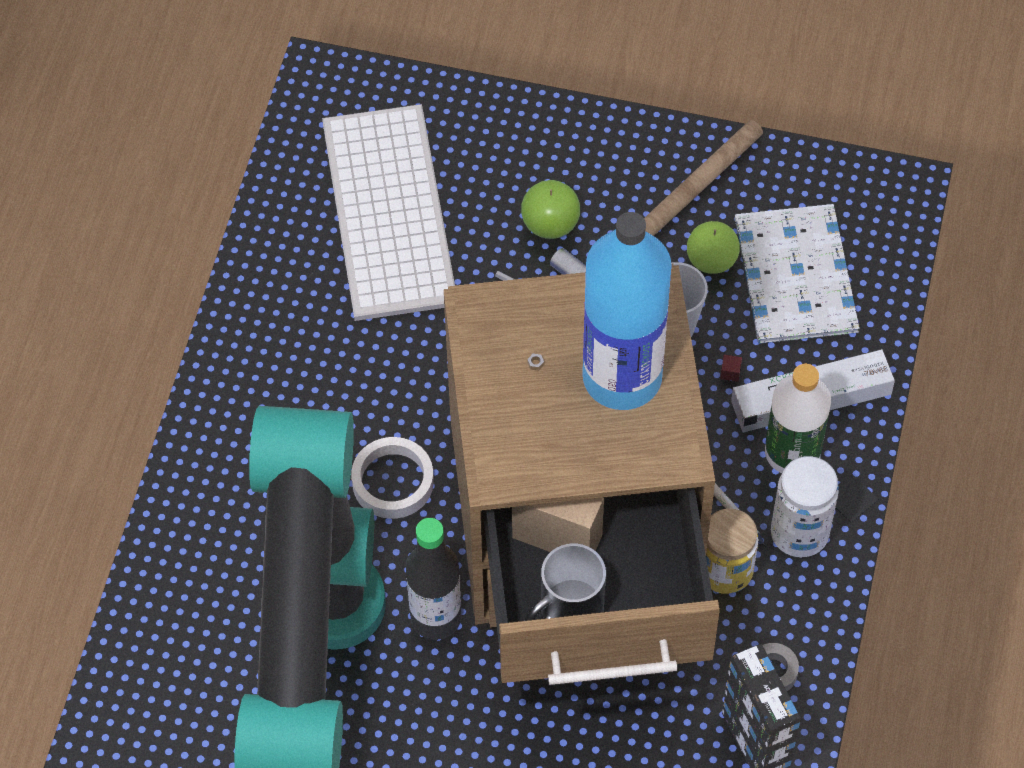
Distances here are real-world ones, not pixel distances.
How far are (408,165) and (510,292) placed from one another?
483 mm

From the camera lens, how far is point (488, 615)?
10.744 ft

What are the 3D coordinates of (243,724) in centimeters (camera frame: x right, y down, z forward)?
(-25.9, 32.9, 270.8)

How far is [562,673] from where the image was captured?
9.842 ft

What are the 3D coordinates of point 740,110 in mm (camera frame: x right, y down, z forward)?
(381, -456, 4667)

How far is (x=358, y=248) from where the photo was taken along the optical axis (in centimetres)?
351.3

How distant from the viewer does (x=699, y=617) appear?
2.977 meters

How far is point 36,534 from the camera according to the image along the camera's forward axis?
4.296 m

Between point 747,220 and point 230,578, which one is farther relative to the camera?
point 747,220

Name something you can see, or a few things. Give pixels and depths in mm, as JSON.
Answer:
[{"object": "bottle", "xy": [625, 315], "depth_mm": 2889}]

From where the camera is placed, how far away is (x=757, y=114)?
466.3 centimetres

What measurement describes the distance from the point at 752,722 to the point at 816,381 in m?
0.405

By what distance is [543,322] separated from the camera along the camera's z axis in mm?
3122

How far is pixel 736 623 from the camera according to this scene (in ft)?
10.761

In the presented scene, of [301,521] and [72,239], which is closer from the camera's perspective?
[301,521]

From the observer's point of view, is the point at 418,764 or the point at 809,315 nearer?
the point at 418,764

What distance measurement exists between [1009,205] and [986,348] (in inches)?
10.82

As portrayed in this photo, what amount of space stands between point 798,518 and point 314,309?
68.0cm
